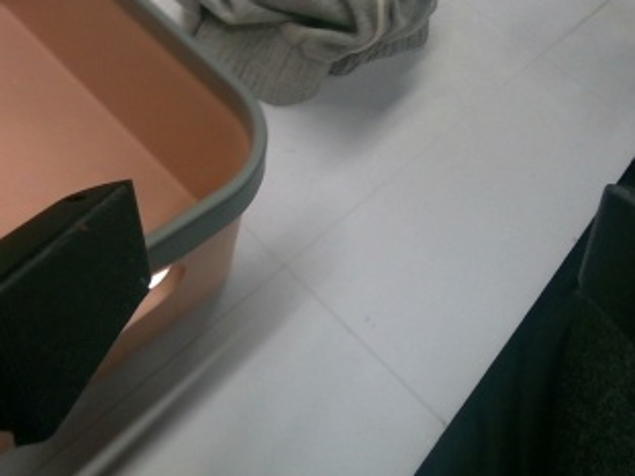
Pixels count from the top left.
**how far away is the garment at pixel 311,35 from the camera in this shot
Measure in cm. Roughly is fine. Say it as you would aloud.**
Twenty-four centimetres.

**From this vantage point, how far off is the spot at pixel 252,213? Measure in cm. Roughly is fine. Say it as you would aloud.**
Twenty-four centimetres.

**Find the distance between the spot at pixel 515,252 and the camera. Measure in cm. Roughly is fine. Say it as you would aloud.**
Twenty-six centimetres.

